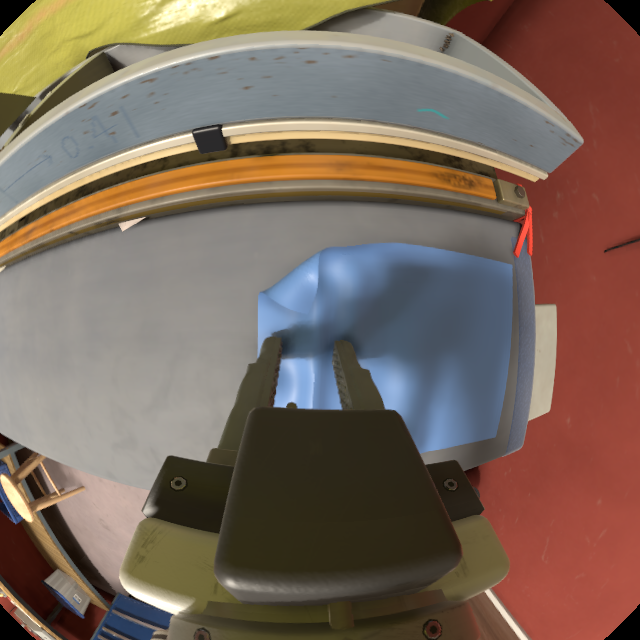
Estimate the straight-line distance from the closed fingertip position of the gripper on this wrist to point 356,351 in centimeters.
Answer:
3.3

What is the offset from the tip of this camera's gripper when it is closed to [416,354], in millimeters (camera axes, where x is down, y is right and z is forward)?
(5, 76, 5)

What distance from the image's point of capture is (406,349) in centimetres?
17.3

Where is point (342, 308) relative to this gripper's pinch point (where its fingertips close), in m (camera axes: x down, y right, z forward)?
(-0.027, 0.023, 0.000)

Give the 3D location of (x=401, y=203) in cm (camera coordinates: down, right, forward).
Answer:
(-9.3, 6.5, 18.4)

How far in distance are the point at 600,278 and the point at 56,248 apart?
997 mm

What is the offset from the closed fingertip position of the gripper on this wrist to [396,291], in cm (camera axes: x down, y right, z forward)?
(-4.0, 6.2, 0.8)

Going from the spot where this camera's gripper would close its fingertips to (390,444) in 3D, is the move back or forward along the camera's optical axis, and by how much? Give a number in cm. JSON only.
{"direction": "back", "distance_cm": 12.8}

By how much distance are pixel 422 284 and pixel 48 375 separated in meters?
0.356

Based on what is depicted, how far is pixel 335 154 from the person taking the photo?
6.28 inches

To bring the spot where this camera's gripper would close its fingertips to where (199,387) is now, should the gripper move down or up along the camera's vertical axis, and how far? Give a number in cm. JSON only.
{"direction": "down", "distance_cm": 2.8}

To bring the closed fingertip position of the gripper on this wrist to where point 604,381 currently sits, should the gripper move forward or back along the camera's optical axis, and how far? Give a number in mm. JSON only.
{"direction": "forward", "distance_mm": 186}

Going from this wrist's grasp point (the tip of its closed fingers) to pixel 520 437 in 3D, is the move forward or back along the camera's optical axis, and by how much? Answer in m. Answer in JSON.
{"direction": "forward", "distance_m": 0.021}

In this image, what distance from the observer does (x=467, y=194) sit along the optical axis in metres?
0.167

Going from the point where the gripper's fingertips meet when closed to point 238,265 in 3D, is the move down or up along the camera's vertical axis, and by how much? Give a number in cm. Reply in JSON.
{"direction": "up", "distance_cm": 5.7}

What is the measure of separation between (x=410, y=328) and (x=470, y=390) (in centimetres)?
8.0

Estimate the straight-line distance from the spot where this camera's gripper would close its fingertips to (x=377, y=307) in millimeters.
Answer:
56

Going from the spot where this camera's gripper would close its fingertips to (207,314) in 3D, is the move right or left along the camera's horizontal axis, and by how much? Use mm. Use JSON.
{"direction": "left", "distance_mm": 69}

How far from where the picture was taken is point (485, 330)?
0.182 m

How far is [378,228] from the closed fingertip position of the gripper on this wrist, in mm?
99
